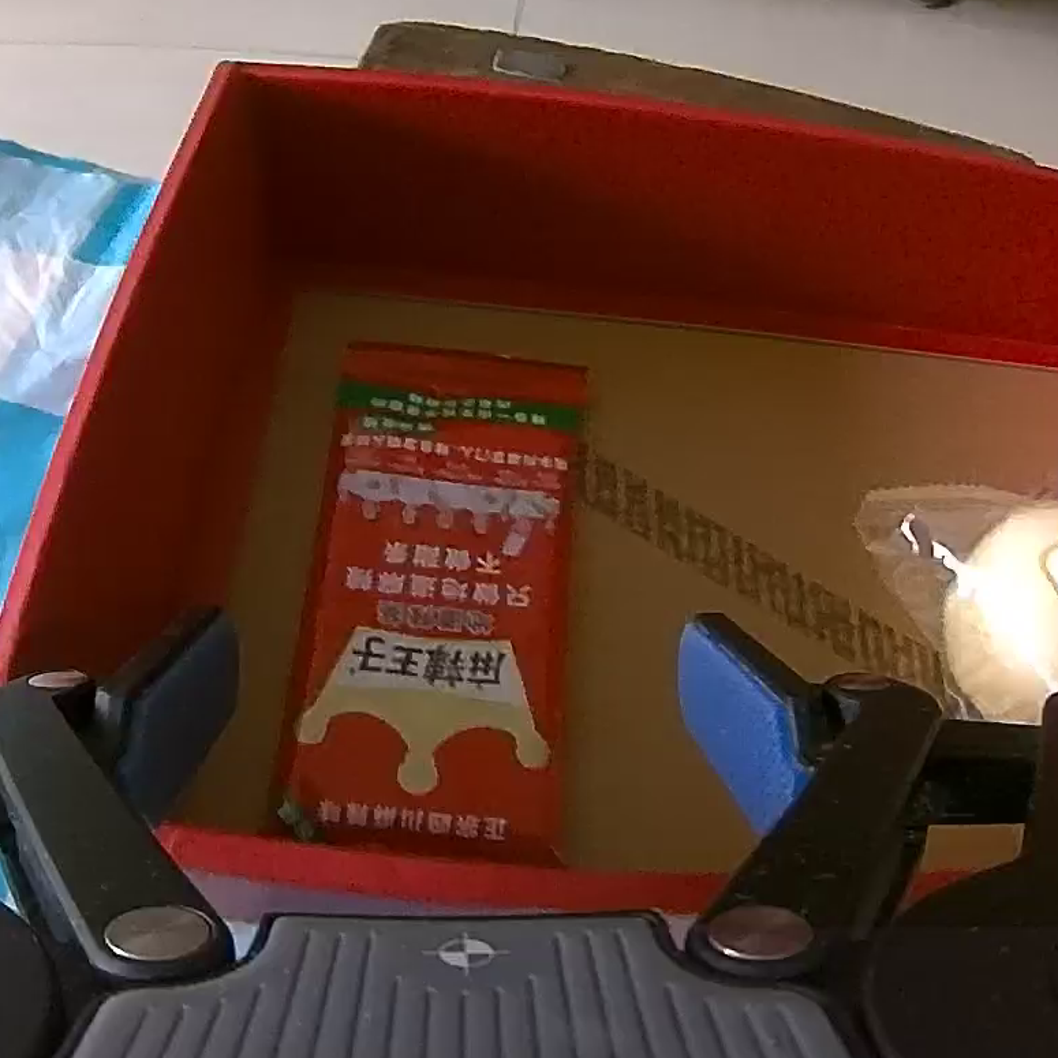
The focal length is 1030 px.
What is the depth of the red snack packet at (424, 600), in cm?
22.5
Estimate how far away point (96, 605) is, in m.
0.17
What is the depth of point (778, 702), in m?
0.11
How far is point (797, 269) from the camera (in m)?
0.27
